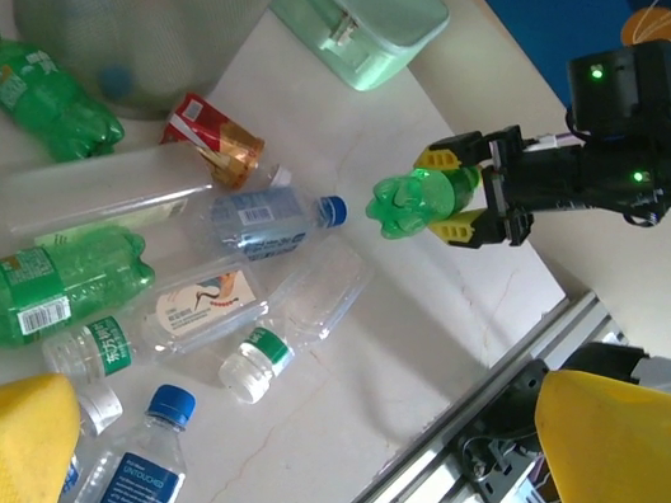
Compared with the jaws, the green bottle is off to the right.
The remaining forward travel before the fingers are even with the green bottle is 35 cm.
